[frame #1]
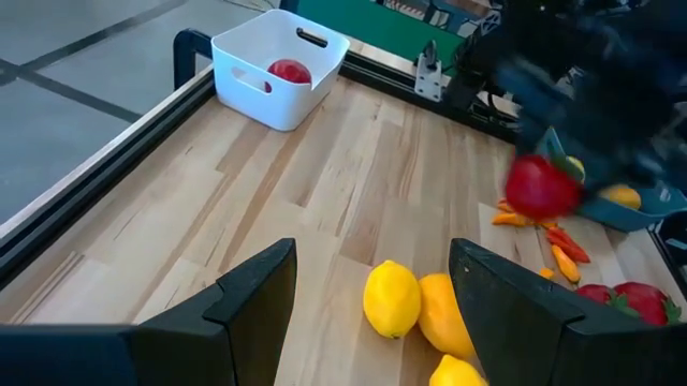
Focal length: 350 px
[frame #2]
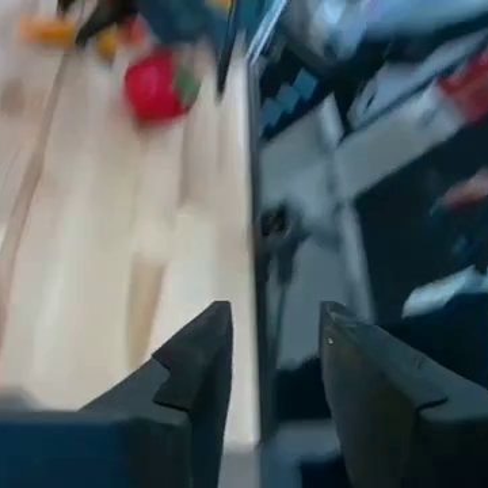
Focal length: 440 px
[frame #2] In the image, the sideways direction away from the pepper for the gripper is right.
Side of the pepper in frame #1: right.
